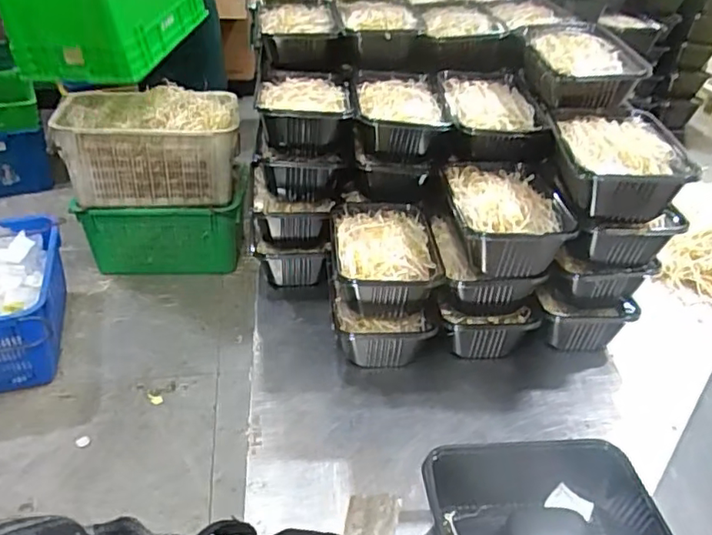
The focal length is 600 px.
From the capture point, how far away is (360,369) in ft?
2.330

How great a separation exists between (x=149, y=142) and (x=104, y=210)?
1.150ft

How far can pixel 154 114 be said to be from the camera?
6.880 feet

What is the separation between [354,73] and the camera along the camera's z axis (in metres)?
0.863

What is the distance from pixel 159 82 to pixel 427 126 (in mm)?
1764

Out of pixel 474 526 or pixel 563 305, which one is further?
pixel 563 305

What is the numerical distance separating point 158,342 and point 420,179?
4.934ft

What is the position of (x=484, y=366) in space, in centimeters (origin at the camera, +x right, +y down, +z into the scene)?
(15.6, 12.1, 72.6)

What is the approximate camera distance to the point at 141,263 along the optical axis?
7.640 ft

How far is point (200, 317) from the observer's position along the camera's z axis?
217.8 centimetres

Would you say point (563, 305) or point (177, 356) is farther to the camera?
point (177, 356)

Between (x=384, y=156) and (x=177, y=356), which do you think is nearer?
(x=384, y=156)

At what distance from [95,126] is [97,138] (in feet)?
0.145

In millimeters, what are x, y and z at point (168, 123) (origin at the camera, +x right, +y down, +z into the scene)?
(-655, -500, 2081)

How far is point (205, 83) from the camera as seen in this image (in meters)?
2.318

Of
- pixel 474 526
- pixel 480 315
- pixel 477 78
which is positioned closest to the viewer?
pixel 474 526

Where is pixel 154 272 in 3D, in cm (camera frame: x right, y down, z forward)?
(-79.7, 2.2, 234.9)

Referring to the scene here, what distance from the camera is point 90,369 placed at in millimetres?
1915

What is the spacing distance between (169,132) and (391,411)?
5.471ft

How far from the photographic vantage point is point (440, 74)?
0.828 m

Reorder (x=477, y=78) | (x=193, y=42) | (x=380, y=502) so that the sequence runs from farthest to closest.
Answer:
(x=193, y=42) → (x=477, y=78) → (x=380, y=502)

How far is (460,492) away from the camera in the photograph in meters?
0.543

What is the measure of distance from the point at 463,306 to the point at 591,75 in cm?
30.4
